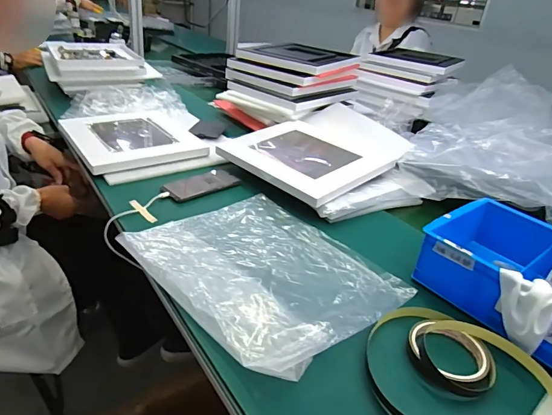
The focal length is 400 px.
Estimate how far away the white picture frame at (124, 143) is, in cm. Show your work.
Edge pixels: (59, 120), (208, 153)
Real size across the line of sight: about 35.8 cm
Size in the image = sqrt((208 - 59)^2 + (153 - 120)^2) = 153 px
Depth = focal length * real size / size in the image = 400 * 35.8 / 153 = 93.6 cm
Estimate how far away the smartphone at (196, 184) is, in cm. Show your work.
Edge pixels: (169, 196), (236, 176)
Real size across the line of sight: about 13.7 cm
Size in the image = sqrt((236 - 169)^2 + (196 - 176)^2) = 70 px
Depth = focal length * real size / size in the image = 400 * 13.7 / 70 = 78.3 cm
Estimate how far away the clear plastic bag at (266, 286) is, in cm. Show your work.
Edge pixels: (117, 237), (414, 294)
Real size across the line of sight: about 44.3 cm
Size in the image = sqrt((414 - 117)^2 + (294 - 237)^2) = 302 px
Depth = focal length * real size / size in the image = 400 * 44.3 / 302 = 58.7 cm
